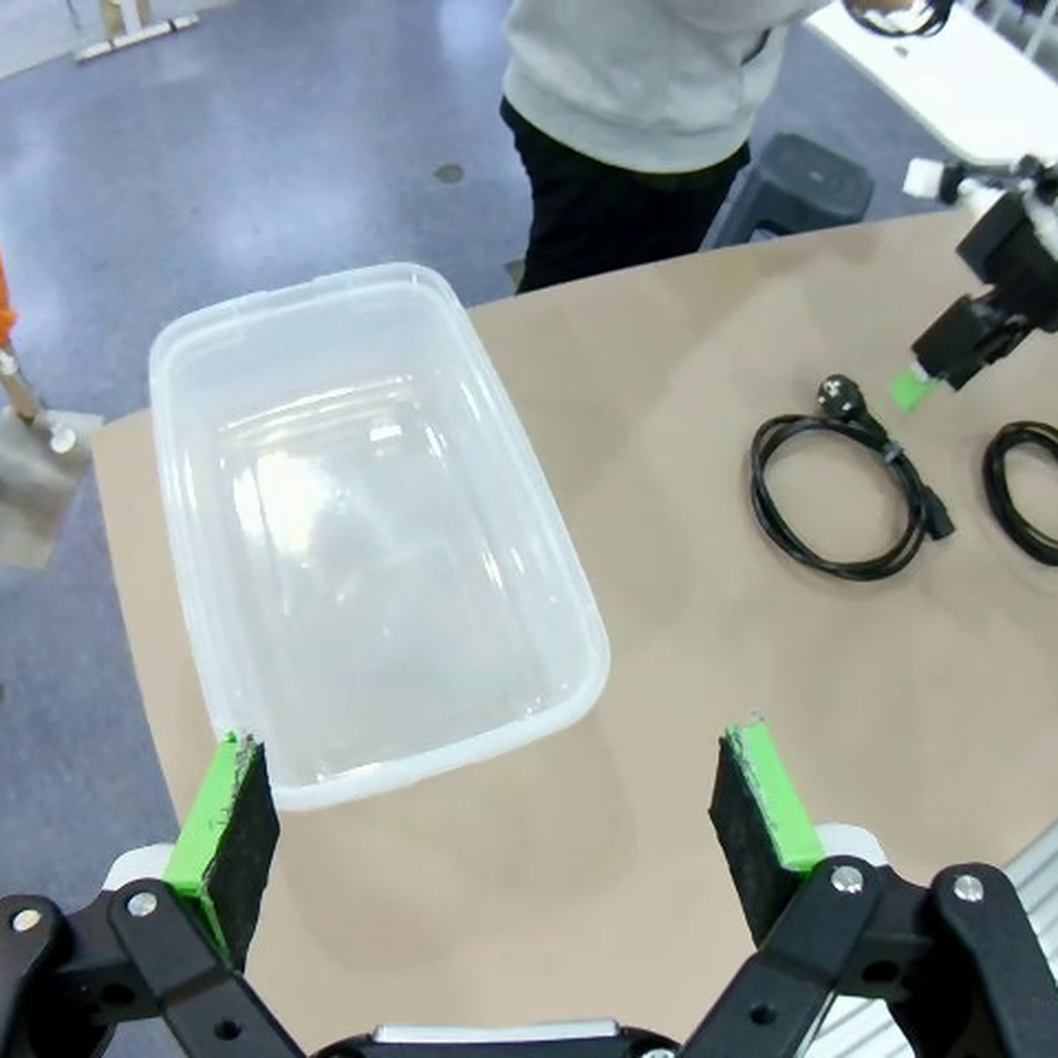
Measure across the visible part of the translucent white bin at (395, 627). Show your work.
Physical size: about 21.3 cm
Opposite edges: (180, 587), (541, 470)
Size in pixels = sqrt((541 - 180)^2 + (587 - 470)^2) = 379 px
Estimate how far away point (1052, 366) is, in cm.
71.0
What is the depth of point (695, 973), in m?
0.442
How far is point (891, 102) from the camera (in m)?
2.345
